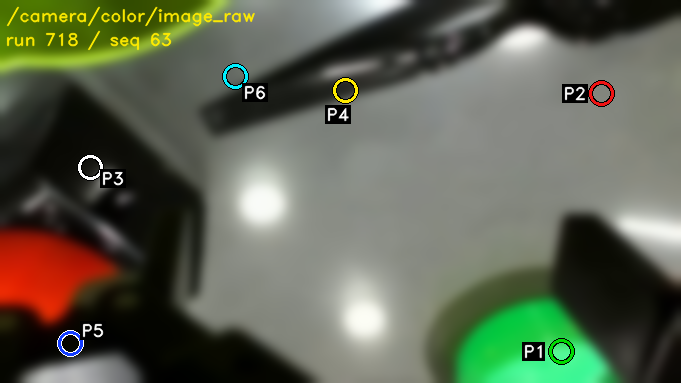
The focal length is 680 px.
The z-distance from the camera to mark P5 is 11 cm.
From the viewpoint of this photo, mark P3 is 28 cm away.
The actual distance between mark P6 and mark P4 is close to 5 cm.
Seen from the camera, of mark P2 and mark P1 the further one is mark P1.
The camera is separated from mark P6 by 32 cm.
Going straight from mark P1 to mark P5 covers 34 cm.
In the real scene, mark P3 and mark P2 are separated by 24 cm, point to point.
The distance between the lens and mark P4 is 31 cm.
